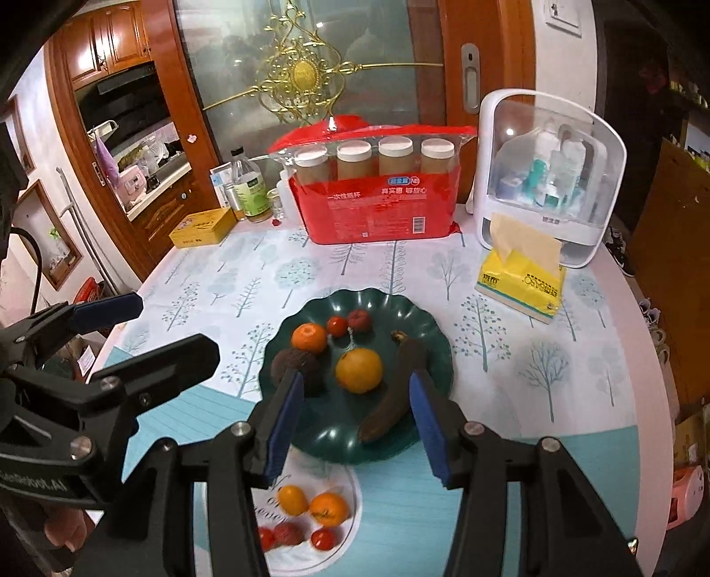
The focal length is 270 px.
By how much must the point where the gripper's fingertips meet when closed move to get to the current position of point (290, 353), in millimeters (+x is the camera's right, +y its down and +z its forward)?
(-77, 19, 174)

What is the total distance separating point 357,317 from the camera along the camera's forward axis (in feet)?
1.190

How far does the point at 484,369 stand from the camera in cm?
31.7

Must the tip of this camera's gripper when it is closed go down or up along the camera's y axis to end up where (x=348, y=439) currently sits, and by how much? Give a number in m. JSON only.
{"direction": "down", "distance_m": 0.115}

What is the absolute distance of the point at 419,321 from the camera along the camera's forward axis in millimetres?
357

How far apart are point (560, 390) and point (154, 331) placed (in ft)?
2.321

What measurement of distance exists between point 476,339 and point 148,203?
1.623 meters

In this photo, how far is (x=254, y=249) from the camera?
22.00 inches

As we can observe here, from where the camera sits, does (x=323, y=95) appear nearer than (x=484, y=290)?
No

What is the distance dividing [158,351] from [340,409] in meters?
0.262

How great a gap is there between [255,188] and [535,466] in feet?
2.201

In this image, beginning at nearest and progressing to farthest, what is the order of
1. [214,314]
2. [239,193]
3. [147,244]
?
[214,314] < [239,193] < [147,244]

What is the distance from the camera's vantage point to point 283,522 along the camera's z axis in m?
0.213

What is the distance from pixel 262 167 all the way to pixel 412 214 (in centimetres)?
38.6

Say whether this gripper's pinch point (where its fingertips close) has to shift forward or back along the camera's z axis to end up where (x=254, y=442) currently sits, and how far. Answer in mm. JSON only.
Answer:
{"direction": "back", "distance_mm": 55}

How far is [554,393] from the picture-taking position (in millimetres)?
273

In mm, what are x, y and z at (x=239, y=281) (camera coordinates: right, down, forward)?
(-228, -47, 495)

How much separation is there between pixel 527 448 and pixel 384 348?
0.945ft

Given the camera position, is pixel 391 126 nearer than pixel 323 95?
Yes

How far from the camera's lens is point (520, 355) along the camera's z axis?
31.9 centimetres

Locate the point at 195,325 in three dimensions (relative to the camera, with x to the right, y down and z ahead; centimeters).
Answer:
(-29.4, 3.7, 43.6)

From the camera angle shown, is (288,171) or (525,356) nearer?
(525,356)

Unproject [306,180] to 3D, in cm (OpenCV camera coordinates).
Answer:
(-8.0, -20.0, 39.9)

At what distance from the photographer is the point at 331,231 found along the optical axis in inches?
19.27

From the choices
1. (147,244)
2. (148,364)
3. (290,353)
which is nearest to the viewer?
(148,364)

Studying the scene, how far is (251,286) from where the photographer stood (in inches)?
18.87

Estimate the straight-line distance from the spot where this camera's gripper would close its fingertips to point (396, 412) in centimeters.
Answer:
16.5
